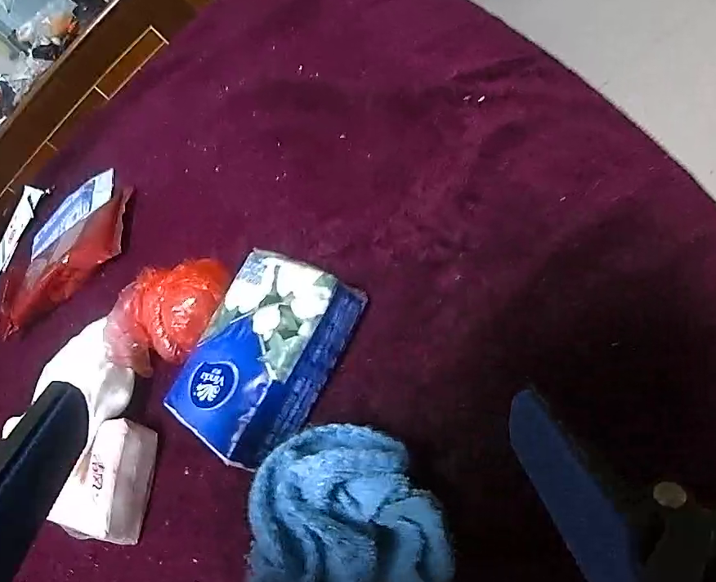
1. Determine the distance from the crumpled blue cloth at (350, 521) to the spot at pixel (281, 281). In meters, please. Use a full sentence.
The actual distance between the crumpled blue cloth at (350, 521) and the spot at pixel (281, 281) is close to 0.092 m.
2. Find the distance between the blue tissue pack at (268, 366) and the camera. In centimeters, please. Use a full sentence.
The depth of the blue tissue pack at (268, 366) is 16.4 cm.
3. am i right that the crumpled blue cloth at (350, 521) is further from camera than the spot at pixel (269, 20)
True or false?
False.
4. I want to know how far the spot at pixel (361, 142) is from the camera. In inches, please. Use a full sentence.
The camera is separated from the spot at pixel (361, 142) by 9.3 in.
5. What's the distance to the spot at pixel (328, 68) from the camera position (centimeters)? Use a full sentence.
In camera coordinates, the spot at pixel (328, 68) has a depth of 29.4 cm.
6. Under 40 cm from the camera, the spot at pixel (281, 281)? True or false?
True.
